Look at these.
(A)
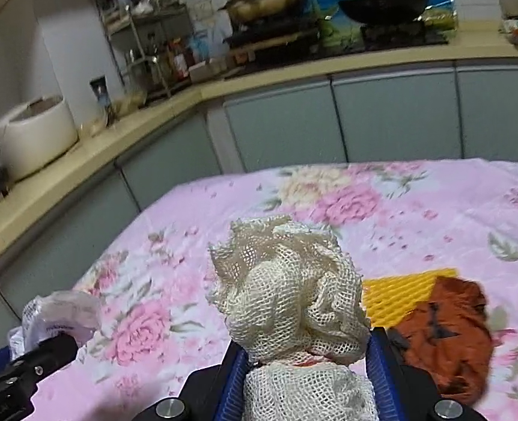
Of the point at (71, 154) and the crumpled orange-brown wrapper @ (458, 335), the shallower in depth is the crumpled orange-brown wrapper @ (458, 335).
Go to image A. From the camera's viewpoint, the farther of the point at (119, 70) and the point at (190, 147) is the point at (119, 70).
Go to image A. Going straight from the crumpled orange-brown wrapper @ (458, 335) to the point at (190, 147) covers 106.8 centimetres.
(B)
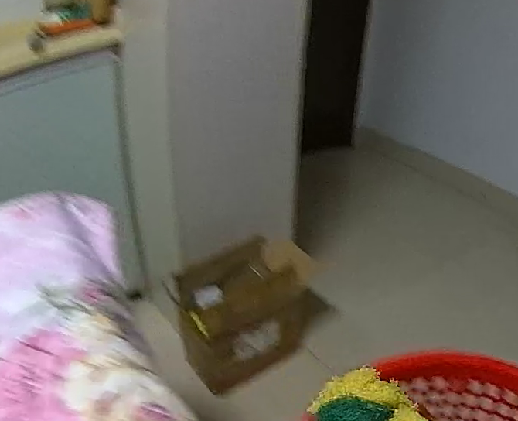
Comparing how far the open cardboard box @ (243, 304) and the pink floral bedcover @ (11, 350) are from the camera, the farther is the open cardboard box.
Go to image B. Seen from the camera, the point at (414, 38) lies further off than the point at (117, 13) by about 101.4 centimetres.
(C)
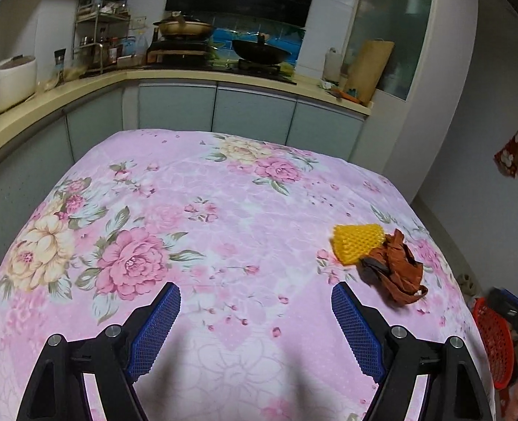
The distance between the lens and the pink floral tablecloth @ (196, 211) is 26.1 centimetres.
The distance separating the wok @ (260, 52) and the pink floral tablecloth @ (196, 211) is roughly 103.6 centimetres.
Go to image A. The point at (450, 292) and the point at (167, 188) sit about 92.1 centimetres from each other.
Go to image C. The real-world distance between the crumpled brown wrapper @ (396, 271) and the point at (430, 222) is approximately 232.6 centimetres.
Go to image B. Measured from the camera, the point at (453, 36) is 184.6 centimetres away.
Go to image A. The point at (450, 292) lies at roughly 20.7 centimetres from the camera.
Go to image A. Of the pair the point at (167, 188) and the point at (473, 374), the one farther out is the point at (167, 188).
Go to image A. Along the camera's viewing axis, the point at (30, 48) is 104.9 centimetres out.
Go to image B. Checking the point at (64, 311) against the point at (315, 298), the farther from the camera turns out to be the point at (315, 298).
